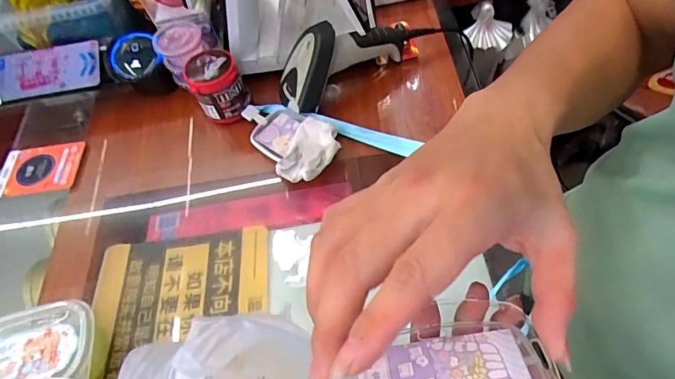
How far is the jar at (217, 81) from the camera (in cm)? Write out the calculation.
Edges: (202, 51), (233, 122)
True span ≈ 10.4 cm
Span in the image = sqrt((233 - 202)^2 + (122 - 51)^2) = 77 px
Focal length ≈ 440 px
Depth = focal length * true span / span in the image = 440 * 10.4 / 77 = 59.4 cm
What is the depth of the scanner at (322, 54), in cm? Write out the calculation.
Edges: (281, 102), (402, 29)
True span ≈ 18.4 cm
Span in the image = sqrt((402 - 281)^2 + (102 - 29)^2) = 141 px
Depth = focal length * true span / span in the image = 440 * 18.4 / 141 = 57.4 cm
